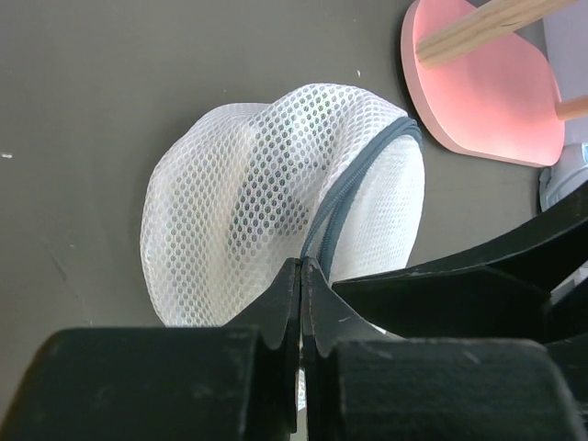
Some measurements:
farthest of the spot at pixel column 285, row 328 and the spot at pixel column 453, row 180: The spot at pixel column 453, row 180
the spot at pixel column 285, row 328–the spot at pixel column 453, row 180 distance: 386mm
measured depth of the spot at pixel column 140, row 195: 209mm
